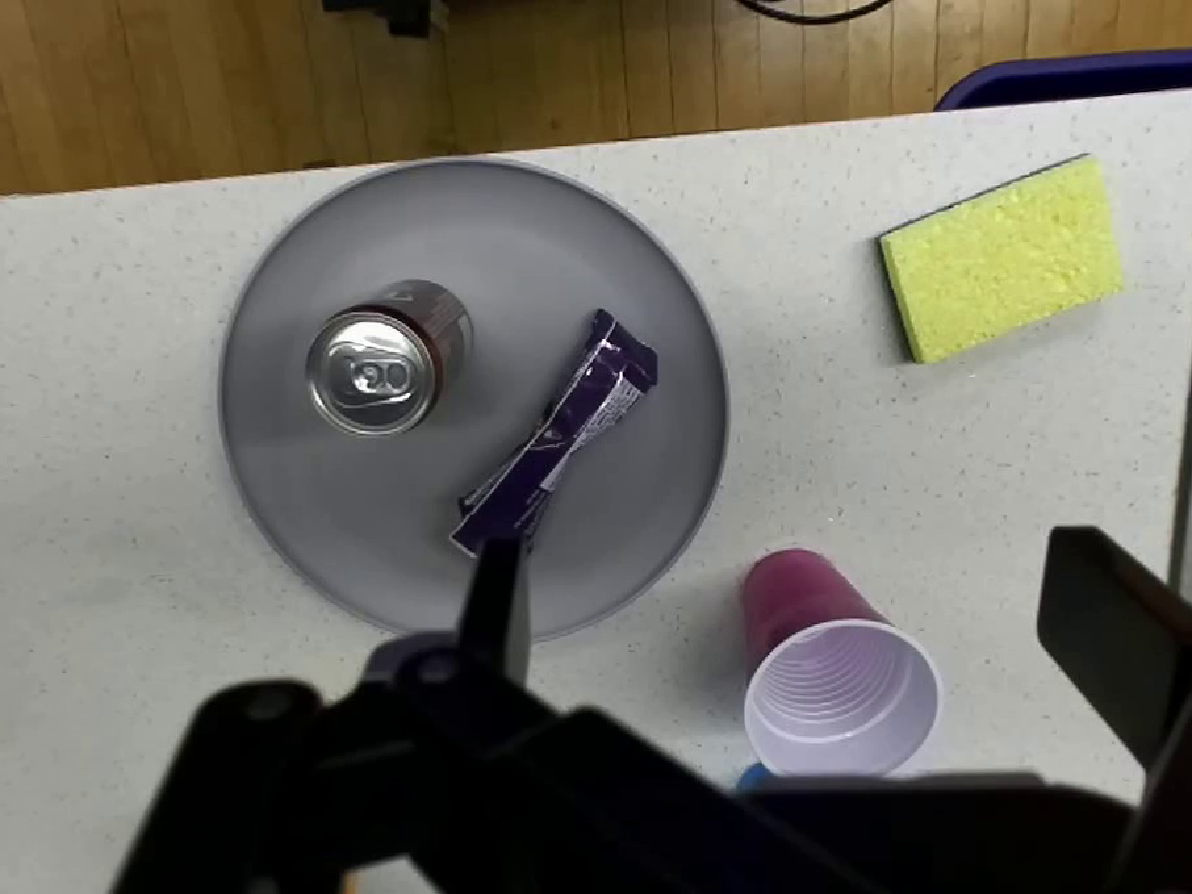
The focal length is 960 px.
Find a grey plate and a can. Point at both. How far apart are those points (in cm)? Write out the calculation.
Grey plate: at (488, 228), depth ≈ 48.0 cm
Can: at (394, 343), depth ≈ 39.5 cm
Offset across the image ≈ 7.4 cm
Depth offset = 48.0 - 39.5 = 8.5 cm
Total distance = √(offset across the image² + depth offset²) = √(7.4² + 8.5²) = 11.3 cm
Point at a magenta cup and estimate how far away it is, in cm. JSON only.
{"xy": [844, 681], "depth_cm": 50.3}
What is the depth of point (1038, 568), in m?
0.550
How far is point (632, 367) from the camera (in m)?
0.487
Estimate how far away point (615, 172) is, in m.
0.476
